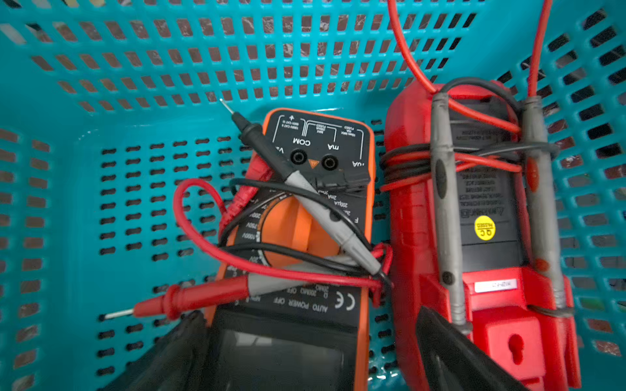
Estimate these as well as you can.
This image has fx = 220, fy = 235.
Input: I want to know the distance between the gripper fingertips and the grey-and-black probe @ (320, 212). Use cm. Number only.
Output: 4.3
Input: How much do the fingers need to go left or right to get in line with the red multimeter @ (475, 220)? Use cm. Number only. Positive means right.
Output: +8.8
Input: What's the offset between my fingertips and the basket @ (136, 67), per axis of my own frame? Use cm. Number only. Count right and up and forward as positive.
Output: (-9.8, +9.2, +7.7)
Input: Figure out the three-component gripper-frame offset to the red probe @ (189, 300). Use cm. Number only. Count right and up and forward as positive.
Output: (-5.0, +1.2, -0.1)
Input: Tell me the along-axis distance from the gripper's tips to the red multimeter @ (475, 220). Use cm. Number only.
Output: 3.7
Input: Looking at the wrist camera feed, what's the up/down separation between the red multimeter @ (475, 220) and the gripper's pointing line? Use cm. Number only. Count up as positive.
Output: +2.3
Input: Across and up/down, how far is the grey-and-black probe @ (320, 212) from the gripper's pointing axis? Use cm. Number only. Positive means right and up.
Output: (+0.3, +3.5)
